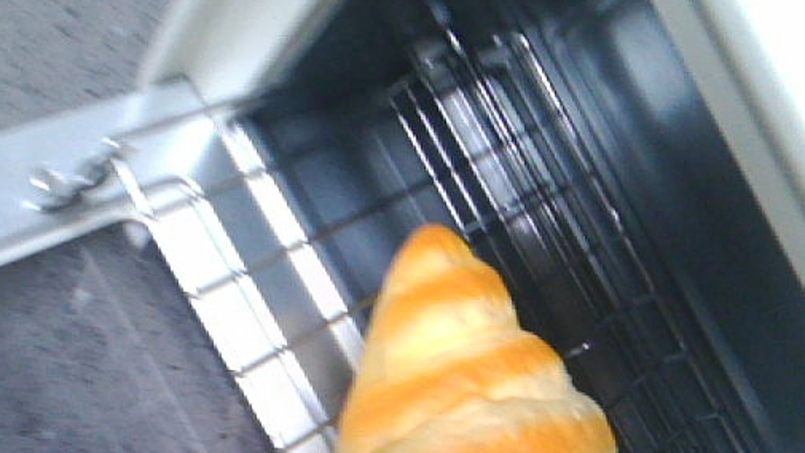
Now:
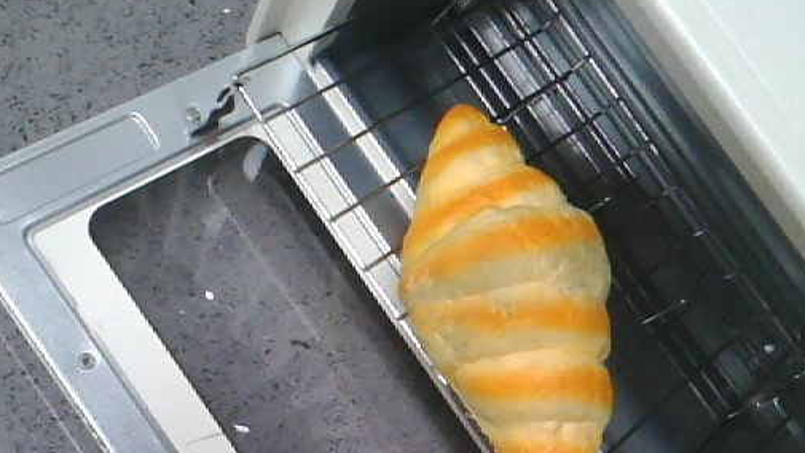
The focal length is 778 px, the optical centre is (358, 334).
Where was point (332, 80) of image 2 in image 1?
[255, 153]
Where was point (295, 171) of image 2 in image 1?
[196, 295]
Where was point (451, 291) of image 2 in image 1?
out of view
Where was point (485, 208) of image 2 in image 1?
[469, 397]
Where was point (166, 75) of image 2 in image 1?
[19, 109]
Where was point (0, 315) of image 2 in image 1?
out of view
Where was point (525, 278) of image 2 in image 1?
out of view
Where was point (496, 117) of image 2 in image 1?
[461, 221]
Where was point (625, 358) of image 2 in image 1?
out of view
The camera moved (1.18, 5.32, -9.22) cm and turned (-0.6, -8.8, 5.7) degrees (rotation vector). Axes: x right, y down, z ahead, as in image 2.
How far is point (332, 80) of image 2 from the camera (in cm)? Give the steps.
In image 1: (255, 153)
Lens distortion: small
With the camera's turn undone = (255, 153) rotated by (0.6, 8.8, -5.7) degrees = (357, 151)
Parallax in y = 151 - 80 = 71 px
Pixels from centre = 151 - 334 = -183 px
Depth = (focal length × move down - pixels from centre × move ahead) / parallax = (778 × 5.32 - (-183) × (-9.22)) / 71 = (4138.96 - 1687.26) / 71 = 2451.7 / 71 = 34.5 cm
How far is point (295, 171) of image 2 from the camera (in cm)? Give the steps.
In image 1: (196, 295)
Lens distortion: small
With the camera's turn undone = (196, 295) rotated by (0.6, 8.8, -5.7) degrees = (314, 298)
Parallax in y = 298 - 171 = 127 px
Pixels from centre = 298 - 334 = -36 px
Depth = (focal length × move down - pixels from centre × move ahead) / parallax = (778 × 5.32 - (-36) × (-9.22)) / 127 = (4138.96 - 331.92) / 127 = 3807.04 / 127 = 30.0 cm
